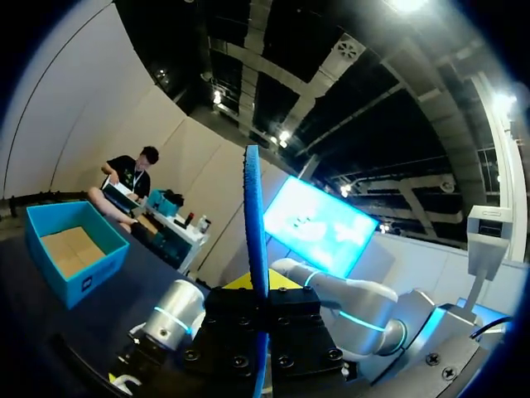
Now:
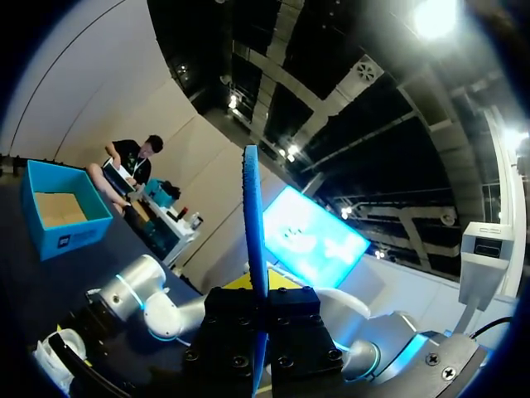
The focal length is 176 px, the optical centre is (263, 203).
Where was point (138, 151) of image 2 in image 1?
[134, 165]
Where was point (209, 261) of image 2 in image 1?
[222, 261]
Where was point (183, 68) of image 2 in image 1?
[162, 72]
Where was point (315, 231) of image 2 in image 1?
[324, 217]
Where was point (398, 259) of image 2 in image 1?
[403, 230]
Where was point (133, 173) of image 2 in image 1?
[133, 188]
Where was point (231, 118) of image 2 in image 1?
[217, 113]
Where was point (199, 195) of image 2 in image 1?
[201, 197]
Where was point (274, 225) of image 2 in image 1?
[282, 217]
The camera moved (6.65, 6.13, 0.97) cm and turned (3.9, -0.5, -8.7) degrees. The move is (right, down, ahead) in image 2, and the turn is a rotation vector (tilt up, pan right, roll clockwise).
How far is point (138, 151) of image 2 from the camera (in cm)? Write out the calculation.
Match in image 1: (134, 165)
Lens distortion: too large to triangulate
Estimated depth ≈ 146.1 cm
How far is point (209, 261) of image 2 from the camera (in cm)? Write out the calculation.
Match in image 1: (222, 261)
Lens distortion: small
With the camera's turn undone = (222, 261) rotated by (-3.9, 0.5, 8.7) degrees = (213, 267)
Disparity in y = 267 − 261 = 6 px, too small to triangulate
Estimated depth ≈ 202.4 cm
